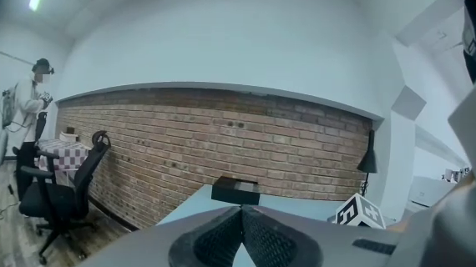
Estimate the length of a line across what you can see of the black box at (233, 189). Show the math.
Real size ≈ 24.0 cm
Endpoints: (213, 186), (259, 195)
Size in the image = √((259 − 213)² + (195 − 186)²) = 47 px
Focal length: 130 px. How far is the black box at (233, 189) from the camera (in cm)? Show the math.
Depth = focal length × real size / size in the image = 130 × 24.0 / 47 = 66.4 cm
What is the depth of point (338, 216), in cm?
17.8
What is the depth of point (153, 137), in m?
0.912
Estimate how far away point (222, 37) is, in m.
0.725
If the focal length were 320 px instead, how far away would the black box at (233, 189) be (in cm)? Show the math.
Depth = focal length × real size / size in the image = 320 × 24.0 / 47 = 163.4 cm
